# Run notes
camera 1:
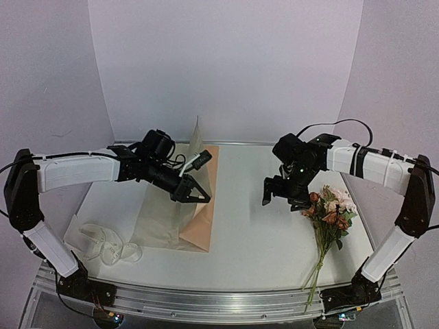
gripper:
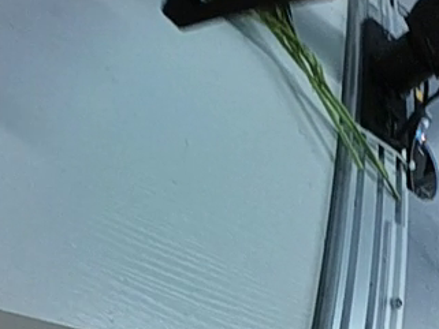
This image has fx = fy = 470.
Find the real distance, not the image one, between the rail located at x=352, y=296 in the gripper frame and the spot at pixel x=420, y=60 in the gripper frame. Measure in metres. 0.277 m
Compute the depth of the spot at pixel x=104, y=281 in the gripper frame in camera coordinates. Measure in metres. 0.279 m
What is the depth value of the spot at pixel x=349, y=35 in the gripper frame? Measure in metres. 0.577 m
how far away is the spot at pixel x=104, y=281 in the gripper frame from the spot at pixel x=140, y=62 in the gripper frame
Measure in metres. 0.179 m
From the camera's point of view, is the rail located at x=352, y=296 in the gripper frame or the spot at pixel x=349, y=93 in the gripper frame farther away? the spot at pixel x=349, y=93 in the gripper frame
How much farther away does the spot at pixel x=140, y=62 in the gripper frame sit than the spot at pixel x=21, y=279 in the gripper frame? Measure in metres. 0.115 m
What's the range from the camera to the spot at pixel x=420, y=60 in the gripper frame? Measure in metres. 0.482 m
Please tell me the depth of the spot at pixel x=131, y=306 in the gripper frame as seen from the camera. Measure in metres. 0.282 m
